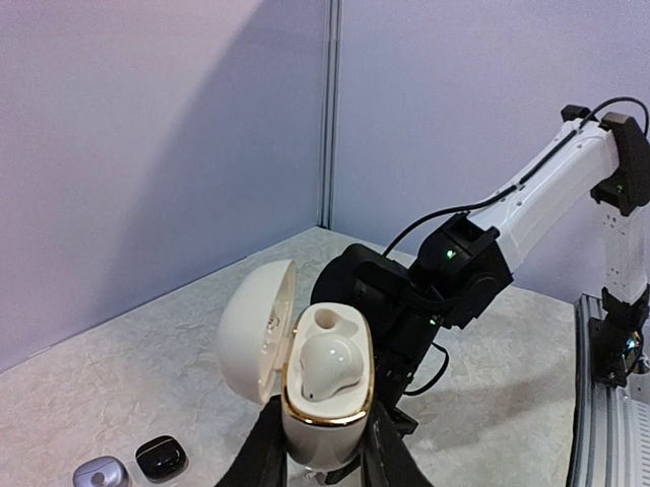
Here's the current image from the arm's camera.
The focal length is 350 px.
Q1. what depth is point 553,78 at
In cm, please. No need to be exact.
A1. 57 centimetres

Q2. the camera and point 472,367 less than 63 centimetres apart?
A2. Yes

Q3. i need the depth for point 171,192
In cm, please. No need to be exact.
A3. 59 centimetres

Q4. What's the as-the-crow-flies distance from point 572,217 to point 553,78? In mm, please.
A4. 306 millimetres

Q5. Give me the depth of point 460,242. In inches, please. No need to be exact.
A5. 11 inches

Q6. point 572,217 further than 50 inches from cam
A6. No

